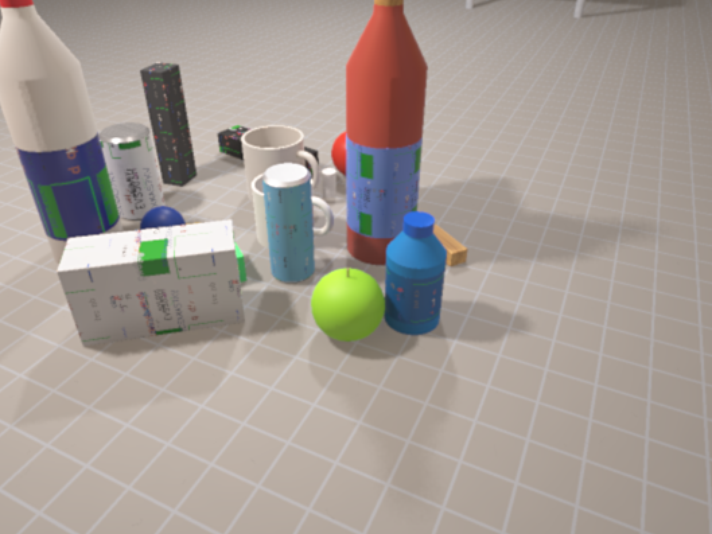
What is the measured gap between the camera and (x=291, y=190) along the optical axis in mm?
594

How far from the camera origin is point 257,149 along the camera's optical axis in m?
0.77

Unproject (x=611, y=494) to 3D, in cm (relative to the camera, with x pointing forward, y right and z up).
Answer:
(44.9, 19.8, -17.6)

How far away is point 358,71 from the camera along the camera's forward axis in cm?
57.6

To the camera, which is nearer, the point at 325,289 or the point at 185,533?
the point at 185,533

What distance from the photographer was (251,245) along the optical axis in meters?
0.74

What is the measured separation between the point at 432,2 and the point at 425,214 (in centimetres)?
187.9

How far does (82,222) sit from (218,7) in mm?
1687

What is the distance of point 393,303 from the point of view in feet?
1.91

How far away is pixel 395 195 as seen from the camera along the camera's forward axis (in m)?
0.65

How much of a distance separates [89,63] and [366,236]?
1.15 metres

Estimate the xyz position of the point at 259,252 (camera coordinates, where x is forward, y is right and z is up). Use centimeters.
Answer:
(72.3, -12.5, 2.0)

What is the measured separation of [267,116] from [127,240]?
24.62 inches

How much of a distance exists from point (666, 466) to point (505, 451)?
0.13m

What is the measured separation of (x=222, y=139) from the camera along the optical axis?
3.144 feet

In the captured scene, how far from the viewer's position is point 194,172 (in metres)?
0.89

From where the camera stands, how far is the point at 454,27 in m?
1.78

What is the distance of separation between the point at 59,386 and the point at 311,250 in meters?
0.29

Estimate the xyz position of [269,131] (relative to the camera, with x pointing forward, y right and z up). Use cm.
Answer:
(84.1, -13.0, 20.5)
